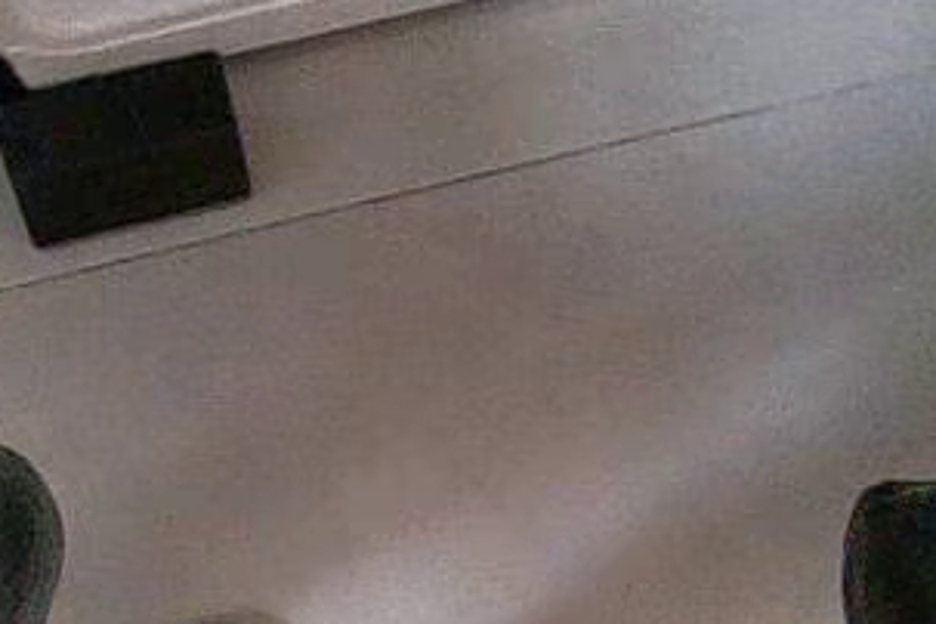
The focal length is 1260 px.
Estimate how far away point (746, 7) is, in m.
0.67
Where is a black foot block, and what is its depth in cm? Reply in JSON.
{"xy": [125, 149], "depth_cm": 61.9}
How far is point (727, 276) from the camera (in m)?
0.66
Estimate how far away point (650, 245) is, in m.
0.66
